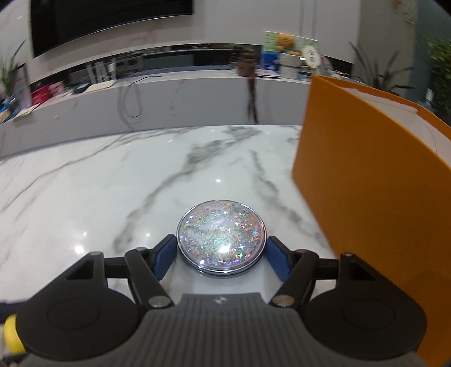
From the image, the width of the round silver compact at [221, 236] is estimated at 2.2 in.
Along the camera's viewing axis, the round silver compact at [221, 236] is 5.2 in out.
